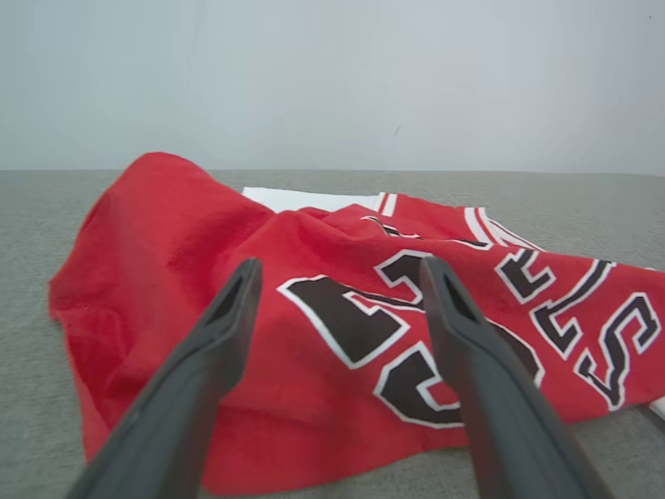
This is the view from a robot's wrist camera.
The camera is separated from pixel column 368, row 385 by 146 mm.
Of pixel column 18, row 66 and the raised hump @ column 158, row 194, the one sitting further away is pixel column 18, row 66.
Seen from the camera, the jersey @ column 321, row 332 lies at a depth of 137 mm.
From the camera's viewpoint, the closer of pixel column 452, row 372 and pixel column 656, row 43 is pixel column 452, row 372.
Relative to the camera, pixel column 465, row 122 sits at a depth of 585 mm.
